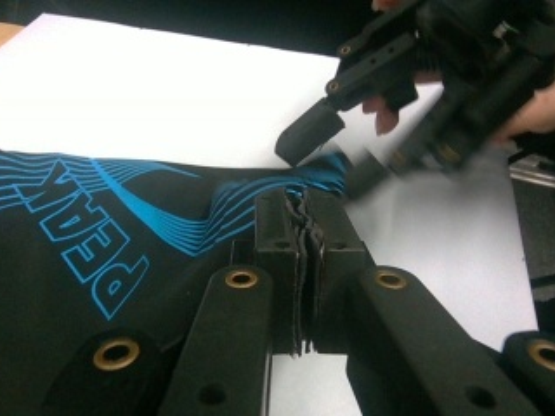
Q: What's the distance from my viewpoint to the blue lettering at (85, 238)?
A: About 23.9 centimeters.
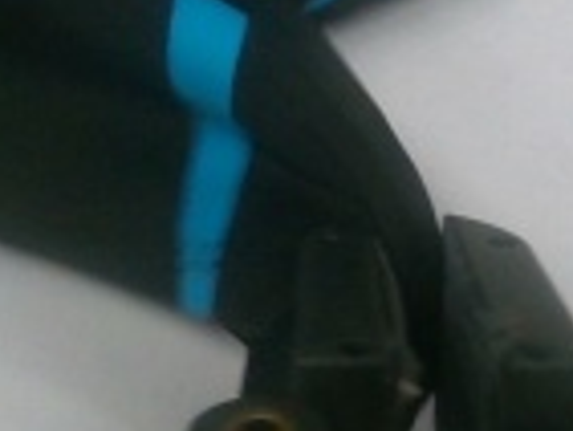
Q: What's the distance from my viewpoint to the point at (10, 290)?
A: About 15.7 centimeters.
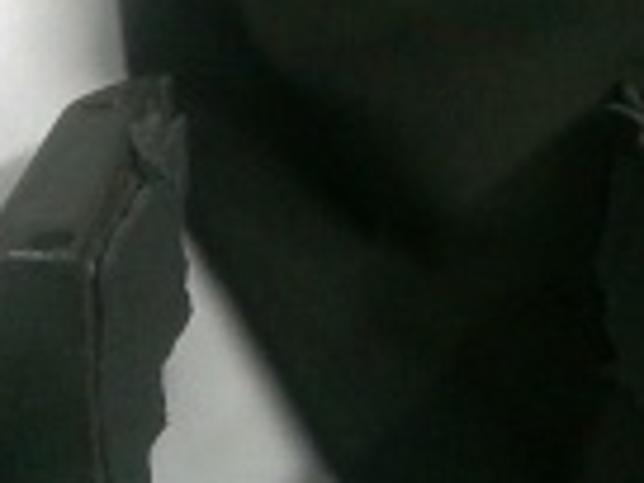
Q: What's the distance from my viewpoint to the point at (40, 277)?
A: About 7.3 centimeters.
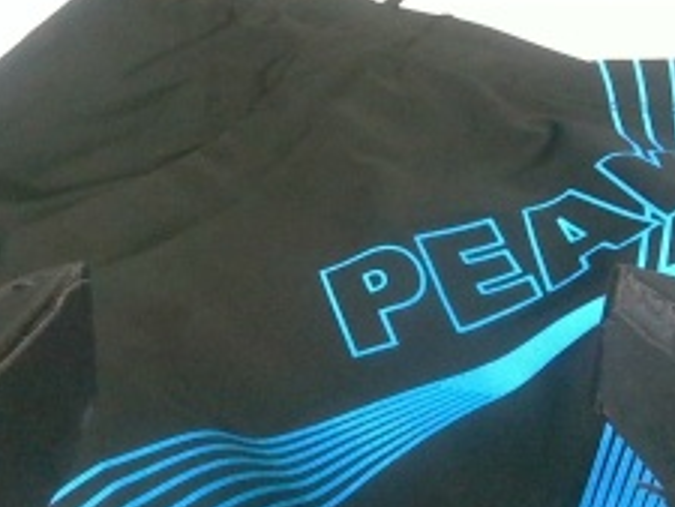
Q: What's the distance from my viewpoint to the shorts at (244, 208)?
A: About 25.6 centimeters.
